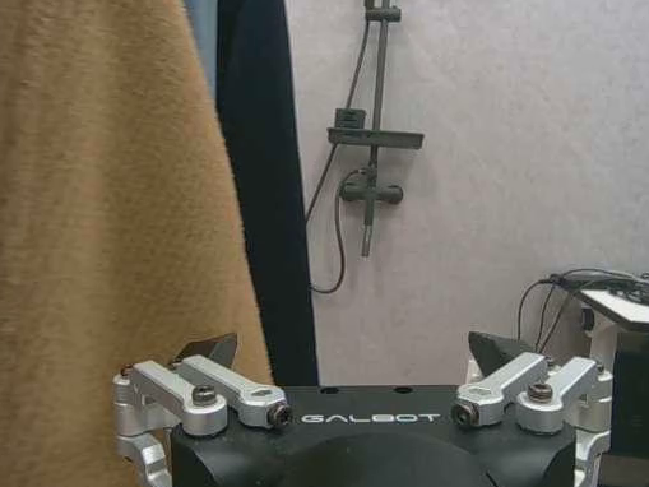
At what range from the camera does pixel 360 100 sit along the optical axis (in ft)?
5.10

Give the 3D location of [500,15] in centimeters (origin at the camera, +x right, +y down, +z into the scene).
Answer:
(53.1, -68.6, 147.8)

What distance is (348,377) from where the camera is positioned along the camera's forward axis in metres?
1.68

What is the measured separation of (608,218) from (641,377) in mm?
490

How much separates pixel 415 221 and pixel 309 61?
60.3 cm

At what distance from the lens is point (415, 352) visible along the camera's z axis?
5.396 ft

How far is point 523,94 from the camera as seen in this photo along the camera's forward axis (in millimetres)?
1502

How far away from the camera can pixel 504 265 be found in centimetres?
157.6

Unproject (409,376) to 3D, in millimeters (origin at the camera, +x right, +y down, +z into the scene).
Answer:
(280, 436, 1655)

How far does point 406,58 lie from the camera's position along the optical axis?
1.52m

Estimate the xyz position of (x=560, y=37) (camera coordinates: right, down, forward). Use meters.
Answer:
(0.707, -0.617, 1.467)

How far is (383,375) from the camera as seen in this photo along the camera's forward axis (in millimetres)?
1666

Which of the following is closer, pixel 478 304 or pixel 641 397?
pixel 641 397

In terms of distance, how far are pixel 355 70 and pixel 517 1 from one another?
52.3cm

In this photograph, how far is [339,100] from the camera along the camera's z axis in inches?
61.60

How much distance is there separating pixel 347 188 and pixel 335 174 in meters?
0.07

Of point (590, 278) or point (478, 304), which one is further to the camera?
point (478, 304)

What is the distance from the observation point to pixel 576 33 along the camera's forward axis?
1.46m

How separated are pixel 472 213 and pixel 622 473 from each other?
0.81 m

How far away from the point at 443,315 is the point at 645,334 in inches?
22.08
